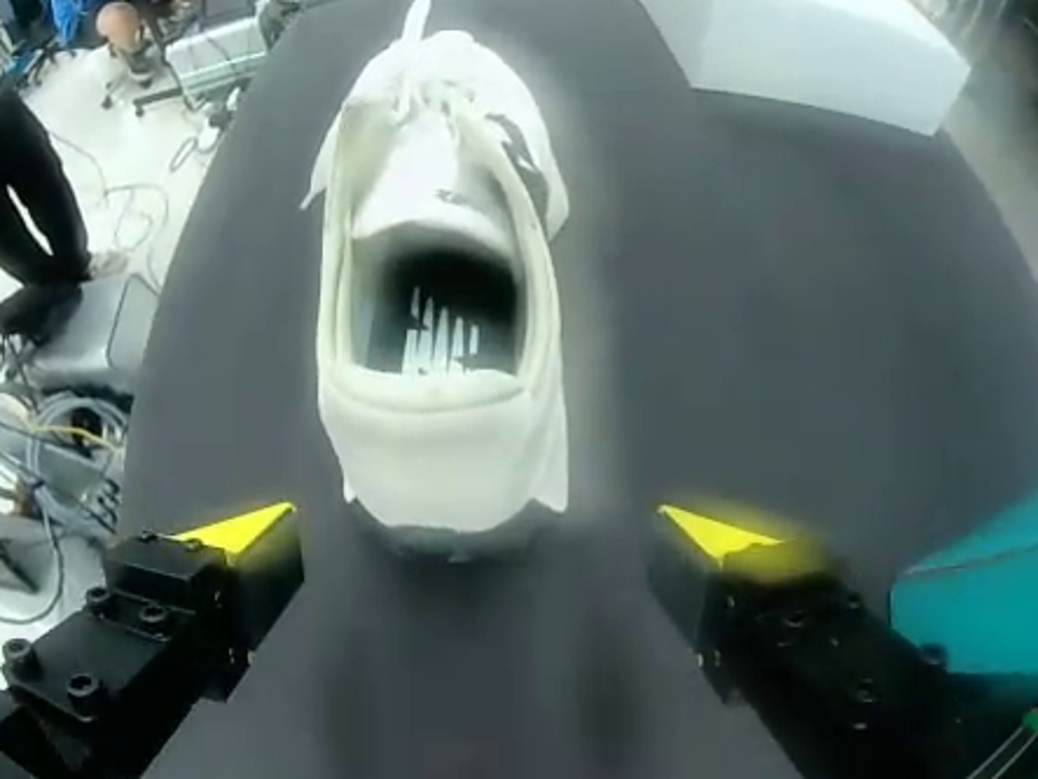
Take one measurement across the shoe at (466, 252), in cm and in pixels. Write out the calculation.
Real size ≈ 7.1 cm
Endpoints: (322, 261), (548, 248)
Size in the image = √((548 − 322)² + (261 − 248)²) = 226 px
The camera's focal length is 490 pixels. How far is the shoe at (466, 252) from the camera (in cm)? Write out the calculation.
Distance = focal length × real size ÷ size in the image = 490 × 7.1 ÷ 226 = 15.4 cm
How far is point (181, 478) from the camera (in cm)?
20.5
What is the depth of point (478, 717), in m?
0.153
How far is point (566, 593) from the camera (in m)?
0.176
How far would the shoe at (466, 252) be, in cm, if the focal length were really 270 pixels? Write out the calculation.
Distance = focal length × real size ÷ size in the image = 270 × 7.1 ÷ 226 = 8.5 cm
